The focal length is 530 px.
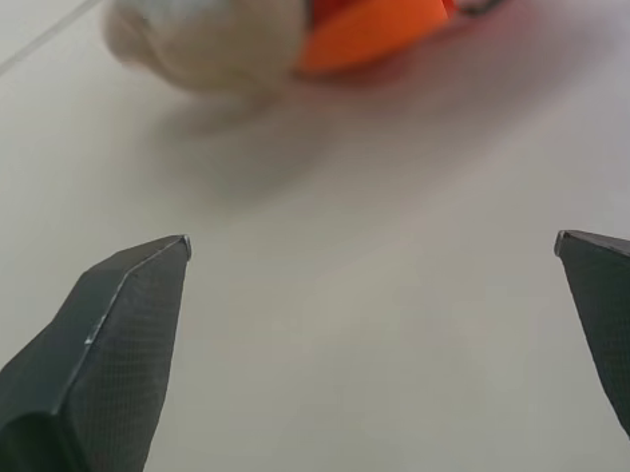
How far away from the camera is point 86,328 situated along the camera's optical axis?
6.4 centimetres

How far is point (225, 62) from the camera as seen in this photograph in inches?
7.80

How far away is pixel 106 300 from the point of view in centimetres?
6.9

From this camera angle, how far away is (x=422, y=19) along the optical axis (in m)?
0.208

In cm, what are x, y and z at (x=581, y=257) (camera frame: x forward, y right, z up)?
(9.5, 4.8, -0.4)

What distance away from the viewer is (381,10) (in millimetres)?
203

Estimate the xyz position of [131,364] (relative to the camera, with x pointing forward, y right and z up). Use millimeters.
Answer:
(72, -25, -17)

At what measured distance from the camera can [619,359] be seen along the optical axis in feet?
0.269

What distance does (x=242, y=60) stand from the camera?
0.656 ft

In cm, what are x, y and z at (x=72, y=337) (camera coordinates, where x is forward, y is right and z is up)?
(6.3, -2.9, -1.2)

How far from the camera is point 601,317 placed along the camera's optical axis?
0.088 m

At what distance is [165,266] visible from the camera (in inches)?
3.50

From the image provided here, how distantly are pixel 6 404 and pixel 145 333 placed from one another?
2.2 cm
